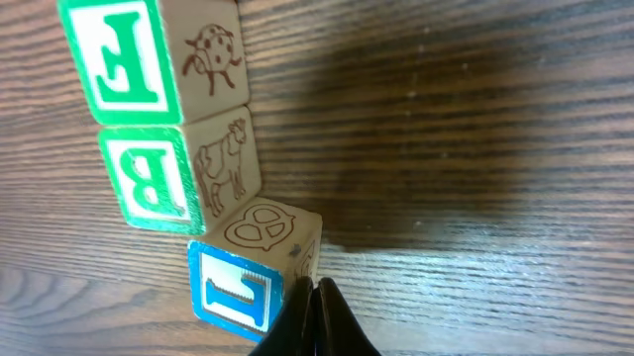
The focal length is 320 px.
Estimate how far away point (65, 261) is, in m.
0.176
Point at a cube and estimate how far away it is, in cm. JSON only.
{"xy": [157, 49], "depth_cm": 6.9}
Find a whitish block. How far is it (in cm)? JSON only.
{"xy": [261, 246], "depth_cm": 8.8}
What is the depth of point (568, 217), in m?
0.080
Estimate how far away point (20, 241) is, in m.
0.186
